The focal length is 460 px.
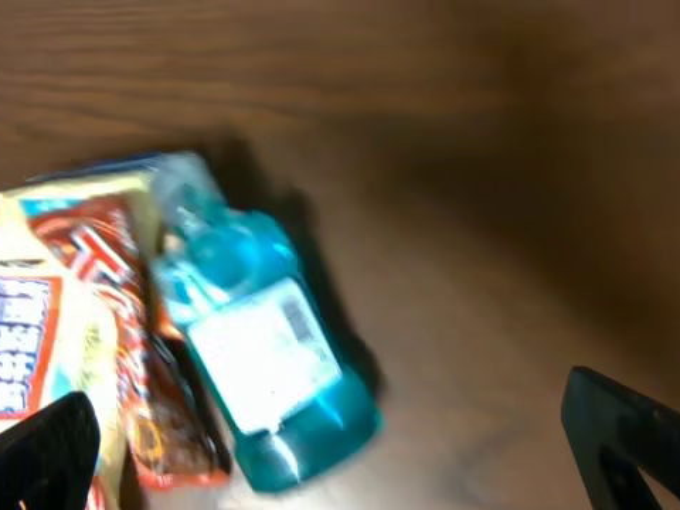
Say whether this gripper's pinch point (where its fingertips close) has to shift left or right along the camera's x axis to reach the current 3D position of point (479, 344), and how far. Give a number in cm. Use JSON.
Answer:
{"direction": "right", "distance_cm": 8.4}

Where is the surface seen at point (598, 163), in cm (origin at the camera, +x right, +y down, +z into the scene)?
(15.1, -5.3, 27.4)

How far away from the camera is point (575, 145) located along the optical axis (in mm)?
276

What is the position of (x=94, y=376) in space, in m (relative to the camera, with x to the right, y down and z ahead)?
(-0.132, 0.065, 0.240)

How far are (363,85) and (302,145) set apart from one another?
0.053 meters

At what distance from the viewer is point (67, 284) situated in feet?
0.766

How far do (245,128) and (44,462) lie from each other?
0.241 meters

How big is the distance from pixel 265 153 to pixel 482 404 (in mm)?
194

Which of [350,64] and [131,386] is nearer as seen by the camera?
[131,386]

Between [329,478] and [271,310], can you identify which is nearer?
[271,310]

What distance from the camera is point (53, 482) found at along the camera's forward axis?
7.9cm

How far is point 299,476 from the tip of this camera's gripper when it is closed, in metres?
0.143

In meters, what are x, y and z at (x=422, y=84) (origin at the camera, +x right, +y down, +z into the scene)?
(0.051, -0.105, 0.285)

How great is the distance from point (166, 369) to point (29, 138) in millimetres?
186

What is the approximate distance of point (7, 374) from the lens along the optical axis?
227 millimetres

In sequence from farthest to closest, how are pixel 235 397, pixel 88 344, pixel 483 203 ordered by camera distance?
1. pixel 483 203
2. pixel 88 344
3. pixel 235 397

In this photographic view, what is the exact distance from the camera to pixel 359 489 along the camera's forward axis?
257 millimetres

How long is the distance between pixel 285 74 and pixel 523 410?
0.800ft

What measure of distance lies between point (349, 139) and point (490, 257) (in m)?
0.109

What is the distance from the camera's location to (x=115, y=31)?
0.297m

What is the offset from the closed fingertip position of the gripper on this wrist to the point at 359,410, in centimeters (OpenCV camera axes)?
(1.5, 4.3, 13.6)

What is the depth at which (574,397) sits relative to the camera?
0.284ft

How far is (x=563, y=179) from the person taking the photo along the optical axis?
27.4cm

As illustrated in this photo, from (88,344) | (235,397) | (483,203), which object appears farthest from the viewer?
(483,203)

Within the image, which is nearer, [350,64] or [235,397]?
[235,397]

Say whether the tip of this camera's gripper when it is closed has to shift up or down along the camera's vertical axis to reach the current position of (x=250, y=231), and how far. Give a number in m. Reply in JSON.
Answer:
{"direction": "up", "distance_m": 0.046}

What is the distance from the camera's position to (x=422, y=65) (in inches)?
11.27
